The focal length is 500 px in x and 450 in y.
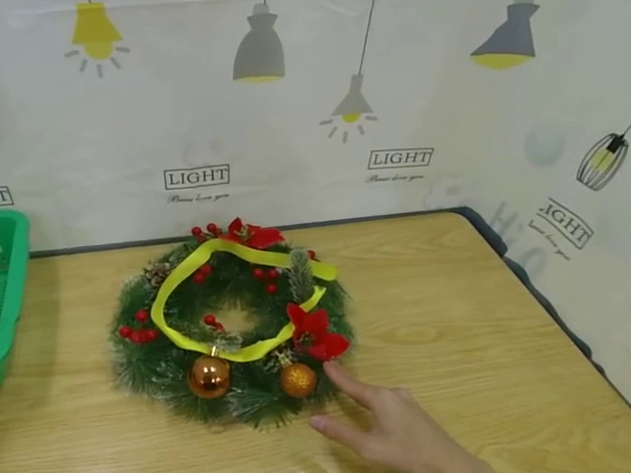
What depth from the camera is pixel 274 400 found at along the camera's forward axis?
0.529 m

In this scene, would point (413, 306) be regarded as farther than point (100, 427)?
Yes

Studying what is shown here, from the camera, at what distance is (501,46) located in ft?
2.228

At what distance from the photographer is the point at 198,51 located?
1.900ft

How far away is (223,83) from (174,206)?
7.72 inches

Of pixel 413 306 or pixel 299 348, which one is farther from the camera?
pixel 413 306

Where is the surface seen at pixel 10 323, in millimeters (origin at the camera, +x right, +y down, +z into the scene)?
(-311, 99, 463)

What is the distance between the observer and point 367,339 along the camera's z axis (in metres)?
0.641

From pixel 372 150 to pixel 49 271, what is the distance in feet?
1.628

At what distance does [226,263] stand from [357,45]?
13.23 inches

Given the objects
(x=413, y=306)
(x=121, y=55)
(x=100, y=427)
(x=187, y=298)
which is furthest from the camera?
(x=413, y=306)

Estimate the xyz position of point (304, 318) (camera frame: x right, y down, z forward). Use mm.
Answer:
(-12, 101, 565)

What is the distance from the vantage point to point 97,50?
53.2 centimetres

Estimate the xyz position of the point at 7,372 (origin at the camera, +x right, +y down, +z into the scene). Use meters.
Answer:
(-0.357, 0.178, 0.523)

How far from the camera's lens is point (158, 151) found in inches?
25.25

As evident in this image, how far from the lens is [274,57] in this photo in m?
0.623

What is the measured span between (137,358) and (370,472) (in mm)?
274

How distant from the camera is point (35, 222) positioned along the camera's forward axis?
0.630 metres

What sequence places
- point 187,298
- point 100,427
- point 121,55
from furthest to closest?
point 187,298
point 121,55
point 100,427

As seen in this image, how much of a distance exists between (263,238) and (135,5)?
1.070 feet

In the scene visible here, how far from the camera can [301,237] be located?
0.774 metres

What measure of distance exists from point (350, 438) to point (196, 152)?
16.91 inches

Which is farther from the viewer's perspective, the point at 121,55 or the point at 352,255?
the point at 352,255
